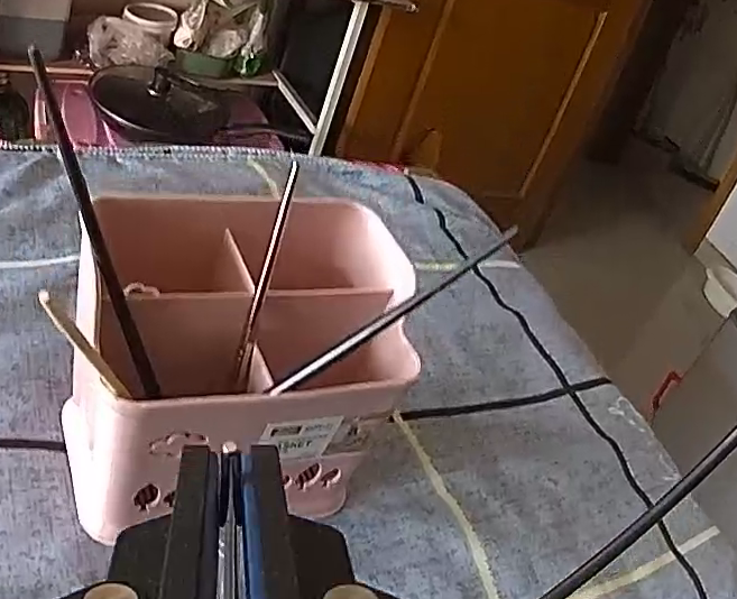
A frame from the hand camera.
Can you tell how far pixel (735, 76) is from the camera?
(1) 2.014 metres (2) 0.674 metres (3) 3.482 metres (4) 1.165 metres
3
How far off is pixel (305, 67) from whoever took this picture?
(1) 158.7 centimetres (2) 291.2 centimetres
1
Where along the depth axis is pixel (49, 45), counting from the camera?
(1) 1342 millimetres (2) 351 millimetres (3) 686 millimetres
1
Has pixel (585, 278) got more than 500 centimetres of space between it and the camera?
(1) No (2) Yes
1
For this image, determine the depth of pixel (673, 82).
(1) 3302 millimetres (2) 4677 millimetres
1
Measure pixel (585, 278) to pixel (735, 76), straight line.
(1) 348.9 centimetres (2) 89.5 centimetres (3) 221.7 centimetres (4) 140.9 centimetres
3
